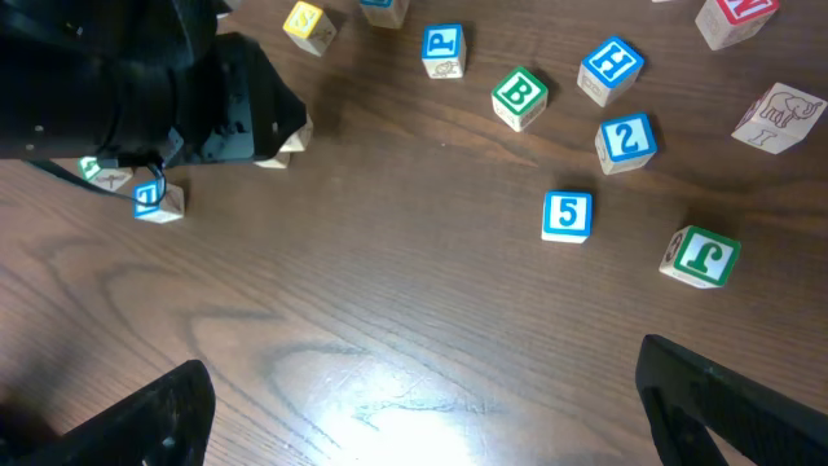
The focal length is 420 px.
I'm curious how wide the small cube at pixel x=567, y=206 is. I need it in centimetres.
3.0 centimeters.

